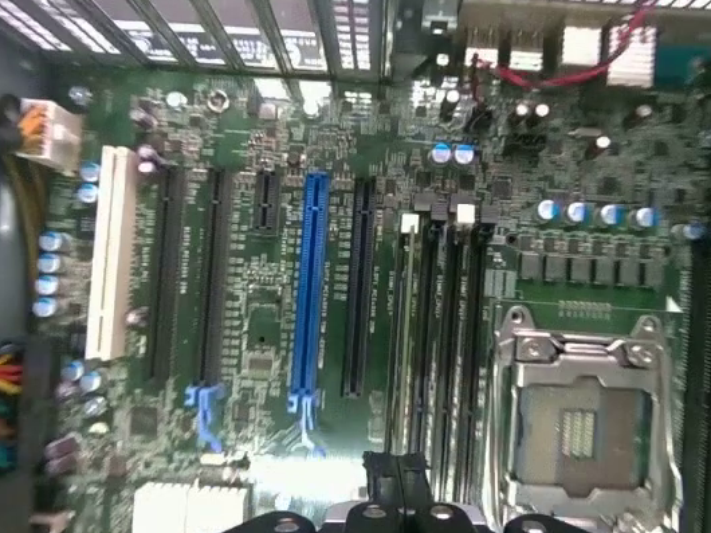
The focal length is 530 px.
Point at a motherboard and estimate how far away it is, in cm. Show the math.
Pixel: (444, 271)
Endpoints: (41, 328), (688, 337)
Apparent size = sqrt((688 - 41)**2 + (337 - 328)**2) = 647 px
Real size ~ 27.3 cm
Distance from the camera = focal length * real size / apparent size = 530 * 27.3 / 647 = 22.4 cm
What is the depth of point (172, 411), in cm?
22.1
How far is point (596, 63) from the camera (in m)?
0.20
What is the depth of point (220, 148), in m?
0.23
